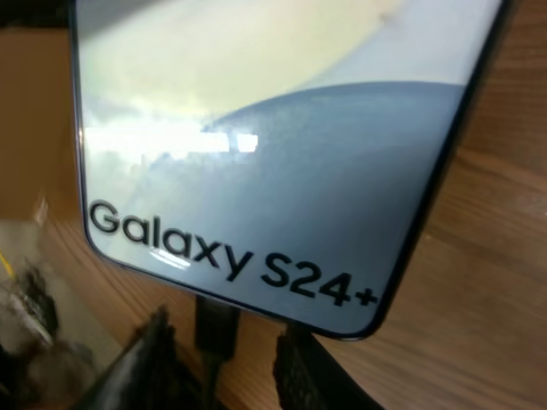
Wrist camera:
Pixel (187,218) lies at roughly 81 mm from the camera.
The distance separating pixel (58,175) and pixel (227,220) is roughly 805 mm.
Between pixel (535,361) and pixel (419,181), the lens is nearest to pixel (419,181).
